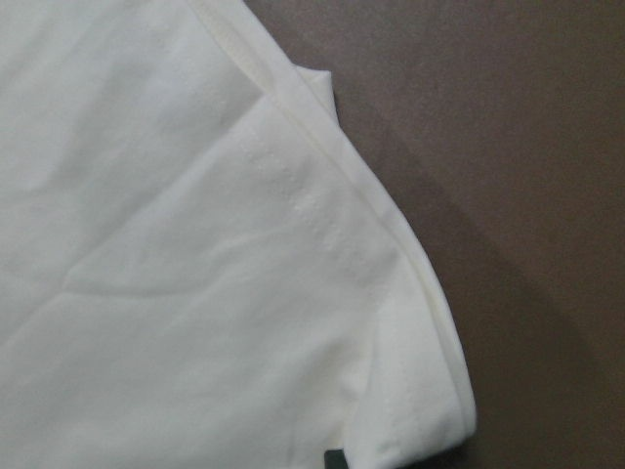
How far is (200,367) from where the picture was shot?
0.174 meters

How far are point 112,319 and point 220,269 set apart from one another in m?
0.049

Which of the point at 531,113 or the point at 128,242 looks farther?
the point at 128,242

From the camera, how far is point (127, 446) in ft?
0.567

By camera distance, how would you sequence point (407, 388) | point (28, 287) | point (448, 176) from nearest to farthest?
point (407, 388)
point (448, 176)
point (28, 287)

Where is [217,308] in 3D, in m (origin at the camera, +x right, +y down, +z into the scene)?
(-0.037, 0.029, 0.175)

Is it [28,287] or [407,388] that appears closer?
[407,388]

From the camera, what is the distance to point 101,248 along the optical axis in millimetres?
184

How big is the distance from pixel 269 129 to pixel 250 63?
28mm

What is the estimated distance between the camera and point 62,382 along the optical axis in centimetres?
18.0

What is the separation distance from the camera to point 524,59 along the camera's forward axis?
164 mm

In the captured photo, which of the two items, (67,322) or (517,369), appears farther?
(67,322)

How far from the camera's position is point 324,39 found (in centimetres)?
17.6

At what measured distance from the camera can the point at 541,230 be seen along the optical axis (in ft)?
0.523

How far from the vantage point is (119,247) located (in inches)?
7.20

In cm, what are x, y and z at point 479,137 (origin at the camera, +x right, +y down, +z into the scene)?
(6.0, -3.5, 16.4)

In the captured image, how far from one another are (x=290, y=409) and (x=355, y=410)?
0.025 metres

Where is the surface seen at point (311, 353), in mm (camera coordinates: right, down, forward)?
(-1, 45, 168)

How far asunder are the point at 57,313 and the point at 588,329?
7.89 inches

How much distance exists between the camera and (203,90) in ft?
0.594

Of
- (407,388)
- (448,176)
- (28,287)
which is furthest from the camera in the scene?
(28,287)

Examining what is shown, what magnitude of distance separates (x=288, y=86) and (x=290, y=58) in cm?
1.2

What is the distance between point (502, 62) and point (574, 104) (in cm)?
2.9
